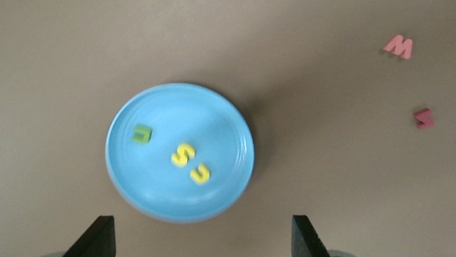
[request] Is the blue plate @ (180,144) at a distance of less than 41 centimeters from the tips of the gripper fingers?
[reply] yes
